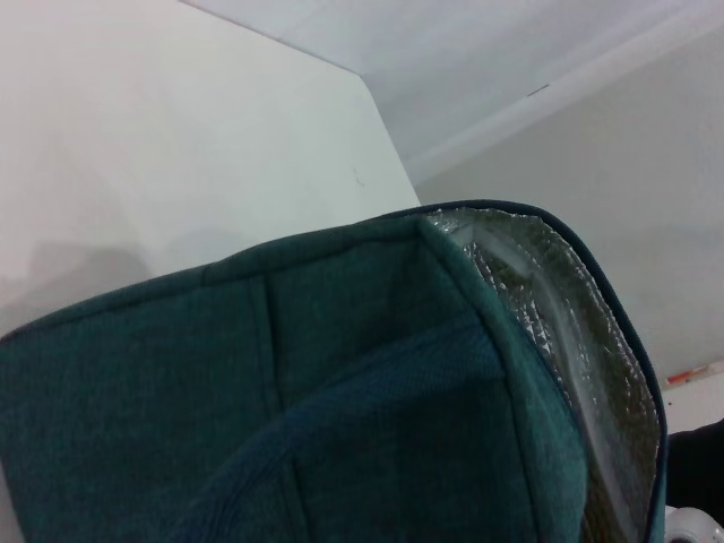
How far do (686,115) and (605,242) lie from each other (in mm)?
280

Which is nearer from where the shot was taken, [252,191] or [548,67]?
[252,191]

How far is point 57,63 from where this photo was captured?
0.377 meters

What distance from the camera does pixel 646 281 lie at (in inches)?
55.90

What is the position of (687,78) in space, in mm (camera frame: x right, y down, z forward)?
(619, -367, 1297)

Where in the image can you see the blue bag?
(284, 396)

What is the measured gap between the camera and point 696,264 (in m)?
1.385

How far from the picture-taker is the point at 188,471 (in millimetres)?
213

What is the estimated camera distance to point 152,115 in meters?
0.432

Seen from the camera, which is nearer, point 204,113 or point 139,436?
point 139,436

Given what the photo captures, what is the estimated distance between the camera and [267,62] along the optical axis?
0.608 metres

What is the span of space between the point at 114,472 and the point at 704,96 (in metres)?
1.360

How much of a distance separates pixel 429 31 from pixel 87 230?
50.1 cm

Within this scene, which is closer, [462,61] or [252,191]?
[252,191]

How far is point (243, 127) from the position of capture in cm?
52.7

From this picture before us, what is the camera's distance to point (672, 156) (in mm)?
1340

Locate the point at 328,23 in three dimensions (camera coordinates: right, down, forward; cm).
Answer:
(-2.4, -23.0, 63.2)

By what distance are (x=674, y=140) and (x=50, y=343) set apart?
133.6 cm
